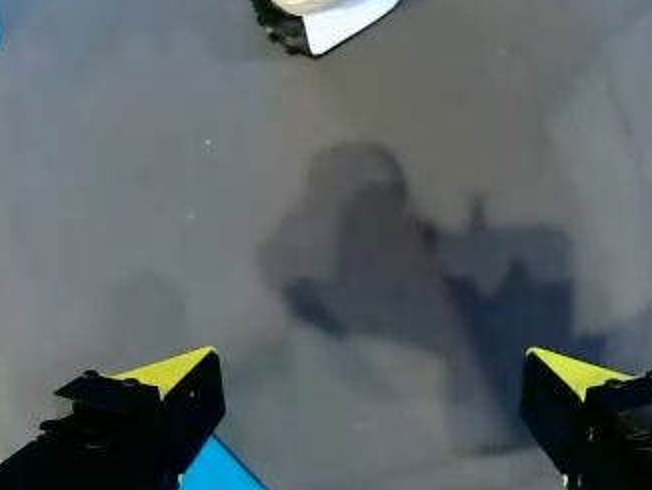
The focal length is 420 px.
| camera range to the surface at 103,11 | 12.2 inches |
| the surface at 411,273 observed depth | 11.4 inches |
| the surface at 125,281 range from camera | 12.4 inches |
